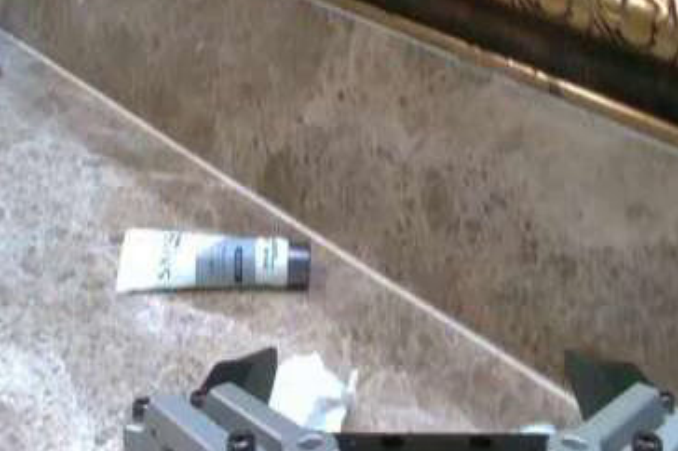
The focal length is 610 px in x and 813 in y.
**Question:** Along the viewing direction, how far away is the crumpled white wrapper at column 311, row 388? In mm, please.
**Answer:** 315 mm

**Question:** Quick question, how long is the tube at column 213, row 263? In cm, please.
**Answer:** 11.8 cm

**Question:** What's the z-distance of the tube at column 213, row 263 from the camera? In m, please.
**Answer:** 0.368 m

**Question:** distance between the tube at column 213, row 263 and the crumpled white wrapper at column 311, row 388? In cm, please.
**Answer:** 9.5 cm

